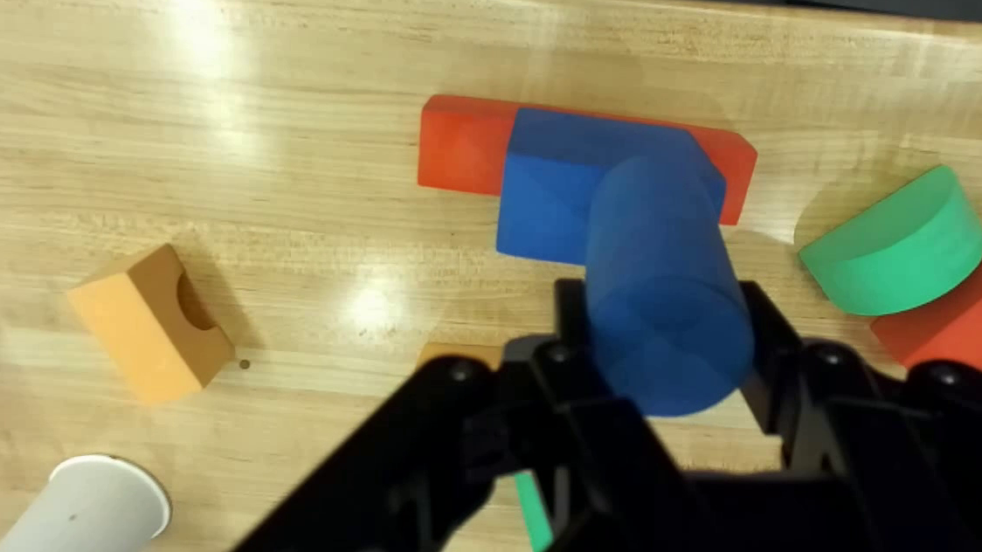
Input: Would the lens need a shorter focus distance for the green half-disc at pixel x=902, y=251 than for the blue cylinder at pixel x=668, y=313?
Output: no
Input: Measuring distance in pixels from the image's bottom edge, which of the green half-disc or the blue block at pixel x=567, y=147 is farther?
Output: the blue block
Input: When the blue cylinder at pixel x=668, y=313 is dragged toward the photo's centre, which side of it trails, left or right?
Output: right
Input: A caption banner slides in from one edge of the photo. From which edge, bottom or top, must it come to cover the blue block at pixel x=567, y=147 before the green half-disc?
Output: top
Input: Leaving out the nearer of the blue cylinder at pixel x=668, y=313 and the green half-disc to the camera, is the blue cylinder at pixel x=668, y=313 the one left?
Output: no
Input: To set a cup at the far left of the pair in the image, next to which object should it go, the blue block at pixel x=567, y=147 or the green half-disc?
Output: the blue block
